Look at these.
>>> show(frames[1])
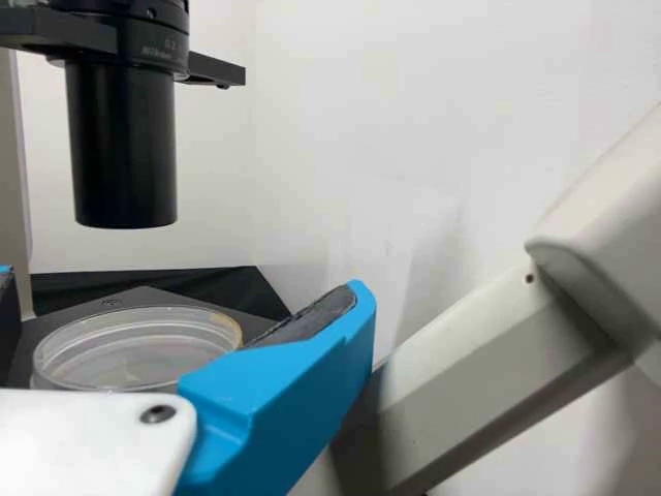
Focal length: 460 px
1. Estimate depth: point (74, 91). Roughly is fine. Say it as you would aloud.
two hundred twenty-four millimetres
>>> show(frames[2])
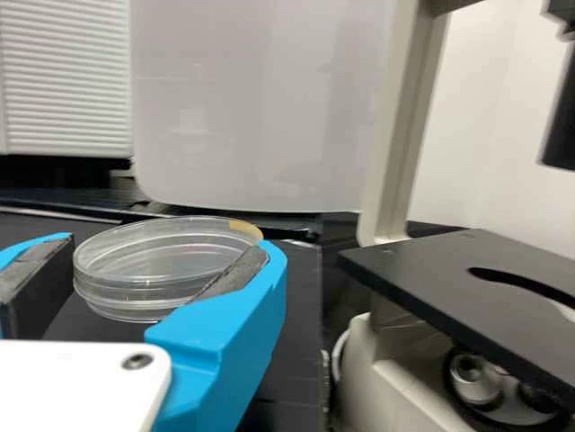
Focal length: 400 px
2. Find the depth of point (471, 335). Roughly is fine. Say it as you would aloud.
one hundred seventy-five millimetres
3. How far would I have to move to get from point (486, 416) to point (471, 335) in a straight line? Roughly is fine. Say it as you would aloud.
seventy-eight millimetres
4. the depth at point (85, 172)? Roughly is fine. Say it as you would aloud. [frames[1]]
two hundred thirty-one millimetres
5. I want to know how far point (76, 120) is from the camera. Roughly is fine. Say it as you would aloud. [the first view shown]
two hundred twenty-seven millimetres
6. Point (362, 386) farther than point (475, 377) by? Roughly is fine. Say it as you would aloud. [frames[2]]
sixty millimetres
